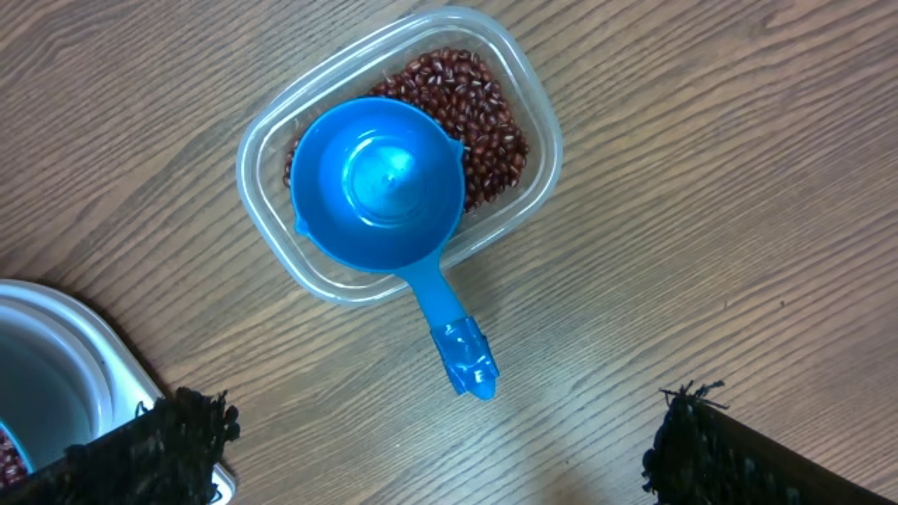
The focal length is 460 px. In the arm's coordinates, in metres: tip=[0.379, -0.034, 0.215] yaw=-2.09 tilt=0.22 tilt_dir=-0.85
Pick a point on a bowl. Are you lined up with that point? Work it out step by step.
Bowl: pixel (453, 27)
Where the gripper would land: (426, 257)
Gap right in the image ≈ 0.014 m
Gap up in the image ≈ 0.112 m
Image right, in the arm's axes = (cos(yaw), sin(yaw)) = (cos(-2.09), sin(-2.09)) = (-0.496, -0.868)
Image up, in the arm's axes = (-sin(yaw), cos(yaw)) = (0.868, -0.496)
Move = gap right * image right + gap up * image up = 0.014 * (-0.496, -0.868) + 0.112 * (0.868, -0.496) = (0.090, -0.068) m
New position = tip + move = (0.379, -0.034) + (0.090, -0.068) = (0.469, -0.102) m
Length of the move = sqrt(0.090^2 + (-0.068)^2) = 0.113 m
Lined up (within 0.02 m)? 0.113 >= 0.02, so no
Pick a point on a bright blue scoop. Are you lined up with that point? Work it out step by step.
Bright blue scoop: pixel (375, 173)
Where the gripper would land: (426, 257)
Gap right in the image ≈ -0.029 m
Gap up in the image ≈ 0.040 m
Image right, in the arm's axes = (cos(yaw), sin(yaw)) = (cos(-2.09), sin(-2.09)) = (-0.496, -0.868)
Image up, in the arm's axes = (-sin(yaw), cos(yaw)) = (0.868, -0.496)
Move = gap right * image right + gap up * image up = -0.029 * (-0.496, -0.868) + 0.040 * (0.868, -0.496) = (0.049, 0.005) m
New position = tip + move = (0.379, -0.034) + (0.049, 0.005) = (0.428, -0.029) m
Length of the move = sqrt(0.049^2 + 0.005^2) = 0.049 m
Lined up (within 0.02 m)? 0.049 >= 0.02, so no
